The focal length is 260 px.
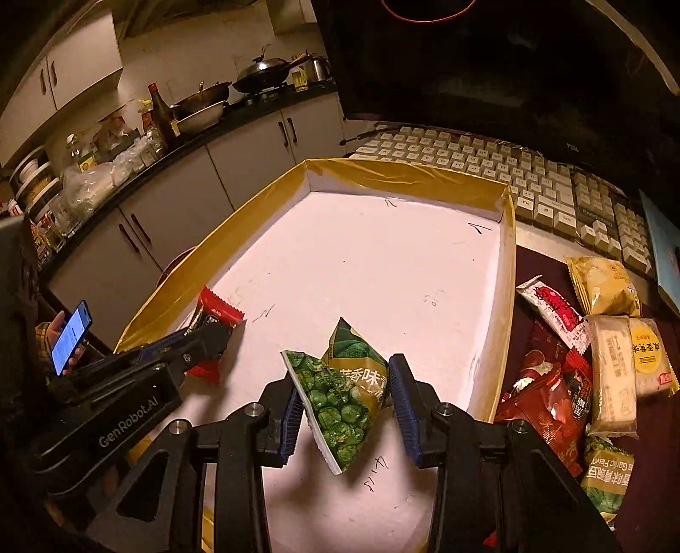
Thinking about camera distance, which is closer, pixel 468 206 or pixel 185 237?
pixel 468 206

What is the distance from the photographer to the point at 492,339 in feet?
0.430

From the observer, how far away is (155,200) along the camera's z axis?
26.63 inches

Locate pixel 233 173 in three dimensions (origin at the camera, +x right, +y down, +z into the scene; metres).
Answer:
(-0.448, -0.468, 0.892)

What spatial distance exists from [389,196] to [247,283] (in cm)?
17.0

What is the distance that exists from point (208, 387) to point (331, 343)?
10.5 cm

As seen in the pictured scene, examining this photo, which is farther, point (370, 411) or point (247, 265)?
point (247, 265)

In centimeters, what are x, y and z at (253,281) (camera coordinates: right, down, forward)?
(-8.0, -0.9, 21.5)

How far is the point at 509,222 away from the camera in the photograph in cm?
16.8

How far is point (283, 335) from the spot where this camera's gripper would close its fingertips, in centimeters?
6.5

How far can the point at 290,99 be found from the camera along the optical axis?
0.927m

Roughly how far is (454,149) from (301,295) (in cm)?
25.3

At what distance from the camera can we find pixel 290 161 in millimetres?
1088

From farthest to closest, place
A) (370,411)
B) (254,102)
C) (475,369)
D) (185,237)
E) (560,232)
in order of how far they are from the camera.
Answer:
(254,102) → (185,237) → (560,232) → (475,369) → (370,411)

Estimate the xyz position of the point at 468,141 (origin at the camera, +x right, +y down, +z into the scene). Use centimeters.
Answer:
(15.7, -19.5, 27.1)

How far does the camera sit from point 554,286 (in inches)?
6.62

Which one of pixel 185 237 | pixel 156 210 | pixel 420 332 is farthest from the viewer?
pixel 185 237

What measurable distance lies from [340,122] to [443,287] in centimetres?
137.2

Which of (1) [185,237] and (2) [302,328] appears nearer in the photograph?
(2) [302,328]

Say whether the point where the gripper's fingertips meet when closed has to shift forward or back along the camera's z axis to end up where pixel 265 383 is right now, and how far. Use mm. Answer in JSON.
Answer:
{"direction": "forward", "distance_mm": 25}

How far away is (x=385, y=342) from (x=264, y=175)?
3.525ft

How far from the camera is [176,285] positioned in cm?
18.5

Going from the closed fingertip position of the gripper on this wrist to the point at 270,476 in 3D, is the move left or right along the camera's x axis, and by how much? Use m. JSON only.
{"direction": "left", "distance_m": 0.043}

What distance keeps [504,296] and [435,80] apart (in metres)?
0.309

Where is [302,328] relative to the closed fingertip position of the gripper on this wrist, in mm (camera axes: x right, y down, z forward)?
(-32, -11, 49)

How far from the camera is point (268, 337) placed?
17.7 cm

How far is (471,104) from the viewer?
0.824 feet
